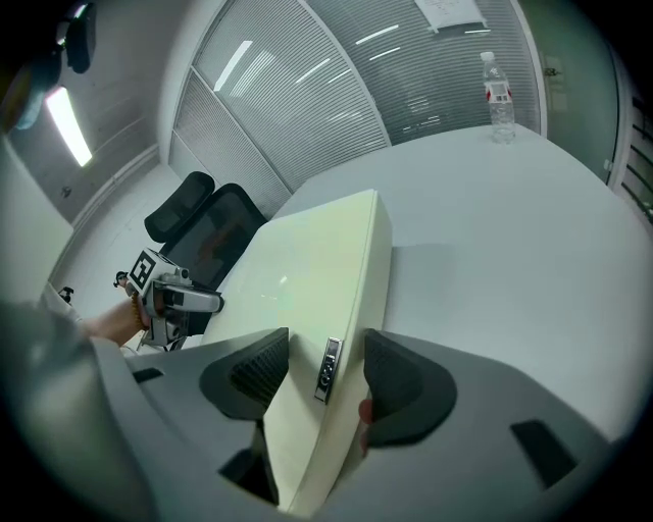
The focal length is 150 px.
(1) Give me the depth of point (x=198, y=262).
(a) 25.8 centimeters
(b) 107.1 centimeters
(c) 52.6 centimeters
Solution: (c) 52.6 centimeters
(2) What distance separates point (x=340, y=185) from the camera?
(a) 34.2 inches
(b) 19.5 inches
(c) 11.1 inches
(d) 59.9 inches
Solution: (b) 19.5 inches
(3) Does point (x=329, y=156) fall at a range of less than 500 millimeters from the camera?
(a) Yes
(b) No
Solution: (b) No
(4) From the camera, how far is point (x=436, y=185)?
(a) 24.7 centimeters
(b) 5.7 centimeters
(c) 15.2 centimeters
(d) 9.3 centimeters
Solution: (a) 24.7 centimeters
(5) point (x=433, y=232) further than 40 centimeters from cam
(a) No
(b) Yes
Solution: (a) No
